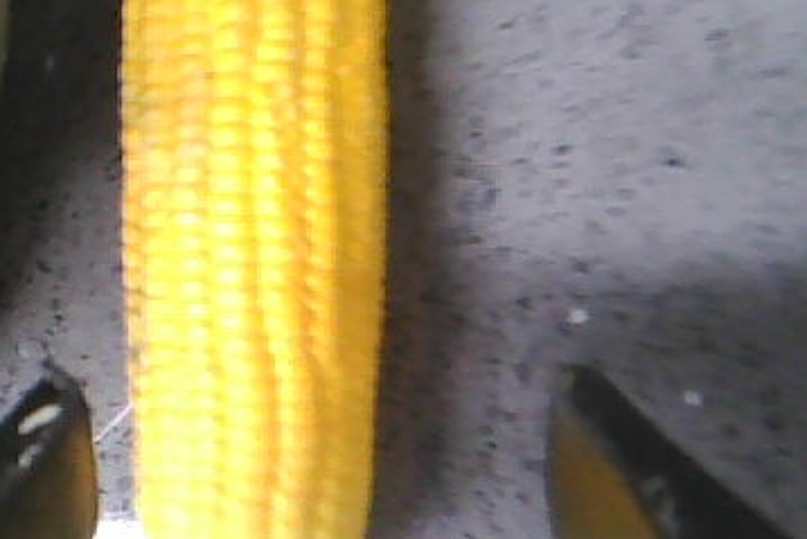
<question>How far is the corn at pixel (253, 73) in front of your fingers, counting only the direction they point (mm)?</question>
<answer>83</answer>
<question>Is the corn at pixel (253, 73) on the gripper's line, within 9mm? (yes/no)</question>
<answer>no</answer>
